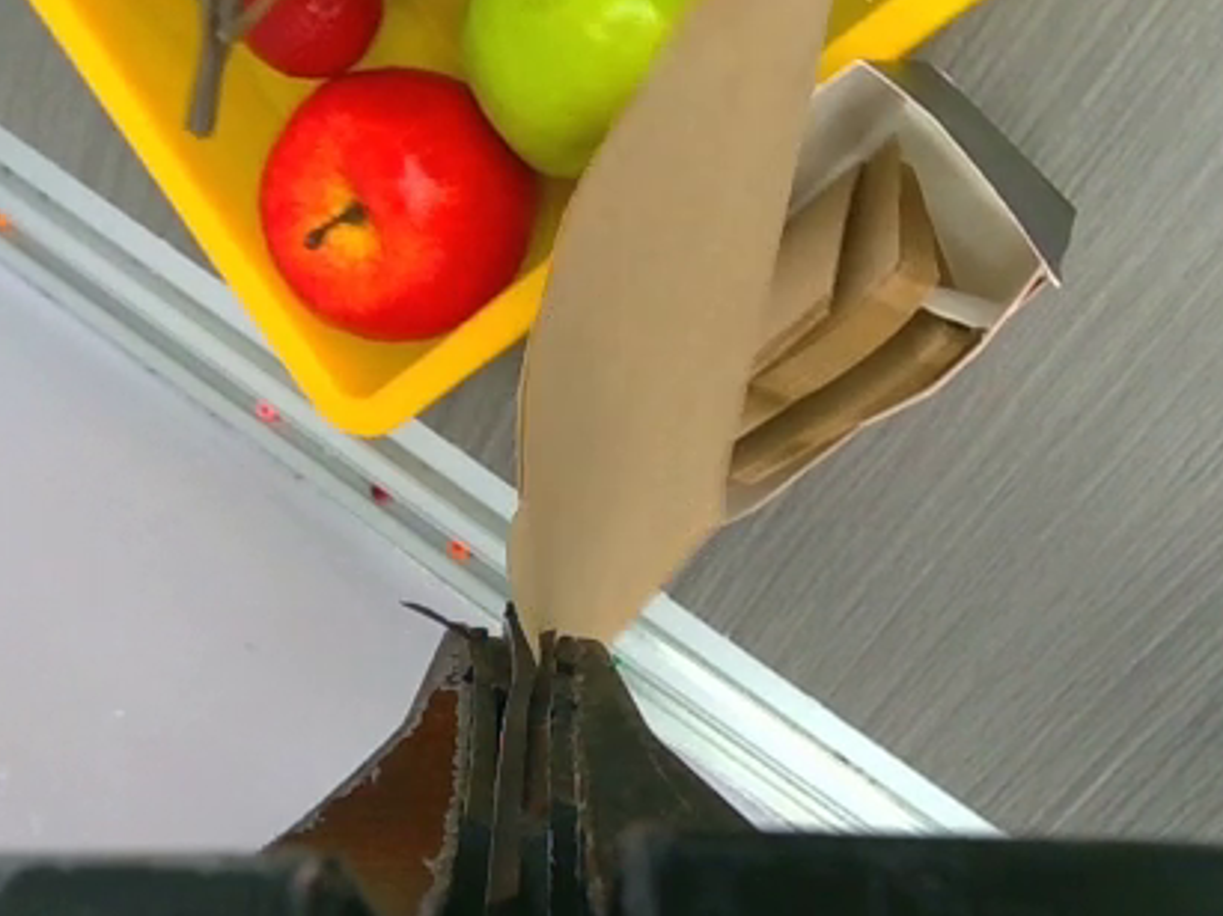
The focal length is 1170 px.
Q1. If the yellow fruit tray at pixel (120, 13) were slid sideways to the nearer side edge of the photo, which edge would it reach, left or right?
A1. Left

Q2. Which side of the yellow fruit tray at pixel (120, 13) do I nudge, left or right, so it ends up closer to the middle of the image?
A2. Left

